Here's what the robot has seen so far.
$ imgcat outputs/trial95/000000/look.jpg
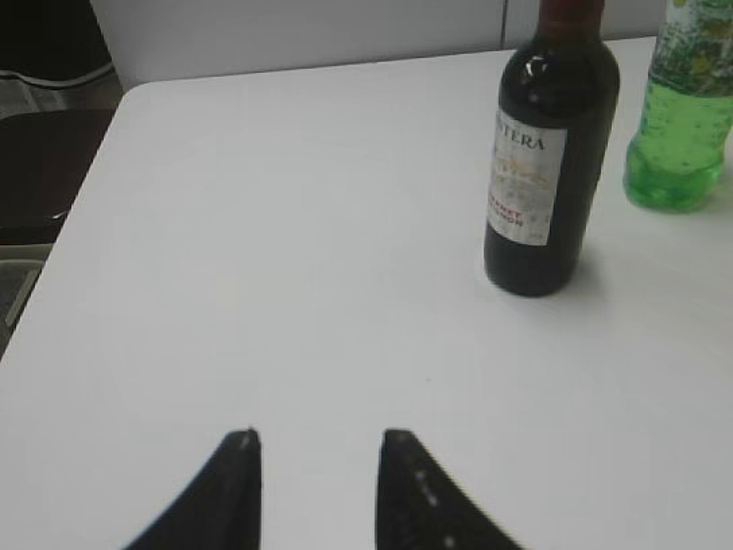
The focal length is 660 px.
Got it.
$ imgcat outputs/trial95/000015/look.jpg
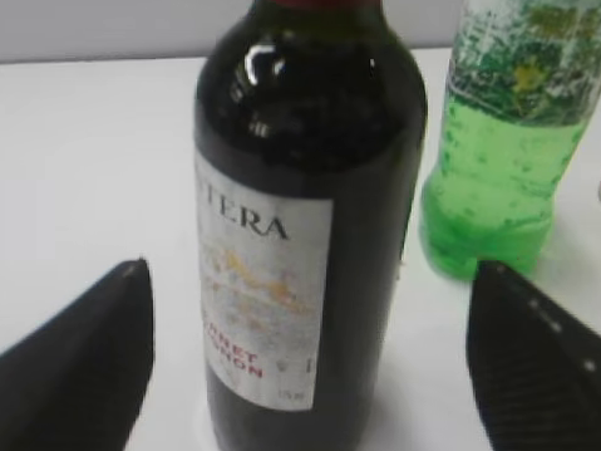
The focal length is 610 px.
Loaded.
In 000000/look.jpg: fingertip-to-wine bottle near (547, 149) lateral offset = 0.13 m to the right
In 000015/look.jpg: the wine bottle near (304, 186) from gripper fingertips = 0.03 m
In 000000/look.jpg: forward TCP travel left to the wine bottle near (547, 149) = 0.28 m
